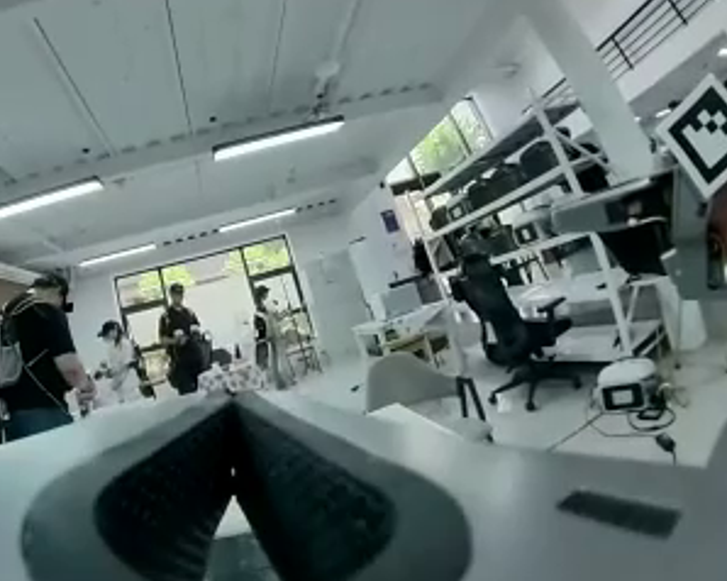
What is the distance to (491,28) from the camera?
9.509 feet

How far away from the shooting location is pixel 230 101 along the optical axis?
265.6cm

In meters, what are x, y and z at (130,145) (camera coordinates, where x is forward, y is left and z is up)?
(2.612, 2.002, 1.253)

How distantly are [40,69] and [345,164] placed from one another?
4.040m

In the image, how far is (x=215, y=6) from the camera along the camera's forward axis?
63.37 inches

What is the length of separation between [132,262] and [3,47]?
12.153 ft

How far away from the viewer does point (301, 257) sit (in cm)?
514.4

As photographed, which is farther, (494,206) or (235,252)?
(235,252)

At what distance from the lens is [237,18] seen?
5.873ft

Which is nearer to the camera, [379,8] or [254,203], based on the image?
[379,8]

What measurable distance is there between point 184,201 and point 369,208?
2.506 m

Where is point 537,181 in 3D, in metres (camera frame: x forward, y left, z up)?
(2.740, -1.322, 0.738)

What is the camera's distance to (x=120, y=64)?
5.504 feet

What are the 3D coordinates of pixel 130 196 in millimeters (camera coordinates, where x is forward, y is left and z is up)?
(3535, 2622, 1020)

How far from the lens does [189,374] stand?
381.2 cm

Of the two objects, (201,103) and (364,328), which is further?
(364,328)

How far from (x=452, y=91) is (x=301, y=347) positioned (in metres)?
3.703

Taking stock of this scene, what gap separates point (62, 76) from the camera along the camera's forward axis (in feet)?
4.908

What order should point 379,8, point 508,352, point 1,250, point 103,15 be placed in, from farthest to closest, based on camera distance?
point 1,250, point 508,352, point 379,8, point 103,15

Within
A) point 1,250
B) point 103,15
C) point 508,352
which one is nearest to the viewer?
point 103,15

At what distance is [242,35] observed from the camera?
1962 mm

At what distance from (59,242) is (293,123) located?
11.356 feet

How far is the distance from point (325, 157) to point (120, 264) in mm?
3214
